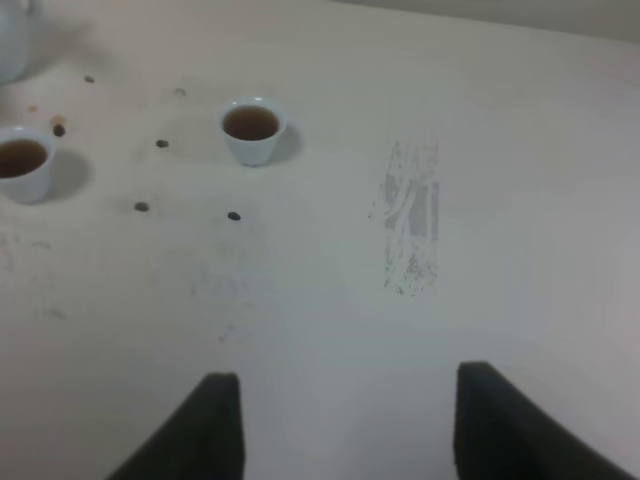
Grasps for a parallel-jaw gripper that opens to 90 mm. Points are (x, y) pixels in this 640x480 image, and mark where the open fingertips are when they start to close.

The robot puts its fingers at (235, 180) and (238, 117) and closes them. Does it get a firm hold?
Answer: Yes

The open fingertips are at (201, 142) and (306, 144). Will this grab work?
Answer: Yes

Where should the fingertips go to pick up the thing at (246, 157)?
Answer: [[206, 149], [300, 144]]

